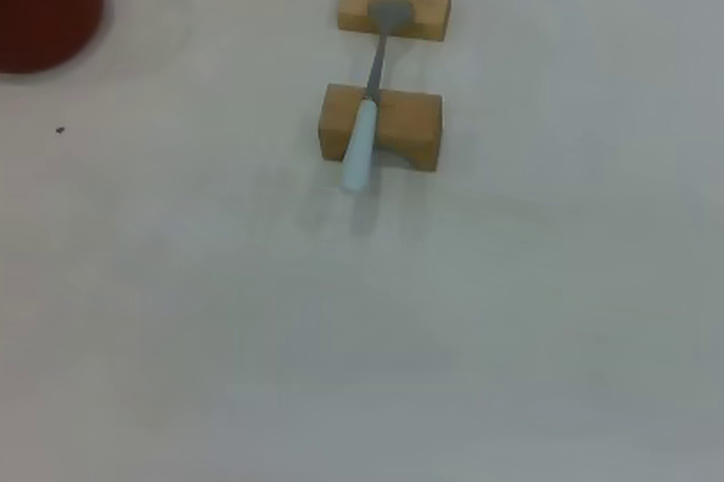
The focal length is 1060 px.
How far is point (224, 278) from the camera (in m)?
0.529
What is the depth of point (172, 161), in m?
0.564
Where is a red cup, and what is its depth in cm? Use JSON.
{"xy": [18, 6], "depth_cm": 54.8}
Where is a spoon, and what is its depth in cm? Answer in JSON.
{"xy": [390, 14], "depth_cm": 59.7}
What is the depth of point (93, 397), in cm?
49.9
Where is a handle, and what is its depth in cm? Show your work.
Position in the image: (359, 154)
Opposite edges: (353, 191), (366, 101)
Size in the image = √((366 − 353)² + (191 − 101)²) = 91 px
True size ≈ 4.7 cm
Distance = focal length × true size ÷ size in the image = 1060 × 4.7 ÷ 91 = 54.7 cm
